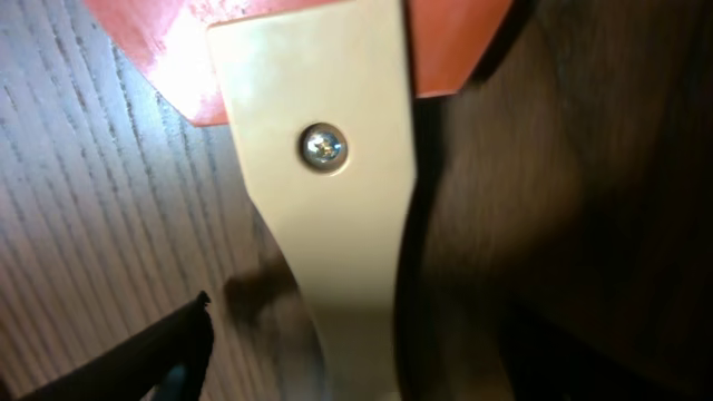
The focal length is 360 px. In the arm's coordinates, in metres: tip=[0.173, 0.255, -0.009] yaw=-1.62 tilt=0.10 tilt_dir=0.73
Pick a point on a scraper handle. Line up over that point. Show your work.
Scraper handle: at (323, 212)
Where the gripper would land: (352, 331)
Offset right in the picture ~ -0.005 m
Offset up in the picture ~ 0.038 m
Picture right, in the arm's axes = (cos(yaw), sin(yaw)) = (cos(-1.62), sin(-1.62)) = (-0.049, -0.999)
Picture up, in the arm's axes = (-sin(yaw), cos(yaw)) = (0.999, -0.049)
Move = offset right * picture right + offset up * picture up = -0.005 * (-0.049, -0.999) + 0.038 * (0.999, -0.049) = (0.038, 0.003) m
Target = tip + move = (0.173, 0.255) + (0.038, 0.003) = (0.211, 0.258) m
Length of the move = sqrt(0.038**2 + 0.003**2) = 0.038 m
Already lined up (within 0.02 m)? 0.038 >= 0.02, so no
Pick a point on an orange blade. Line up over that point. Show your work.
Orange blade: at (167, 50)
Where the gripper would land: (352, 331)
Offset right in the picture ~ -0.032 m
Offset up in the picture ~ 0.067 m
Picture right, in the arm's axes = (cos(yaw), sin(yaw)) = (cos(-1.62), sin(-1.62)) = (-0.049, -0.999)
Picture up, in the arm's axes = (-sin(yaw), cos(yaw)) = (0.999, -0.049)
Move = offset right * picture right + offset up * picture up = -0.032 * (-0.049, -0.999) + 0.067 * (0.999, -0.049) = (0.069, 0.029) m
Target = tip + move = (0.173, 0.255) + (0.069, 0.029) = (0.242, 0.284) m
Length of the move = sqrt(0.069**2 + 0.029**2) = 0.075 m
Already lined up (within 0.02 m)? 0.075 >= 0.02, so no
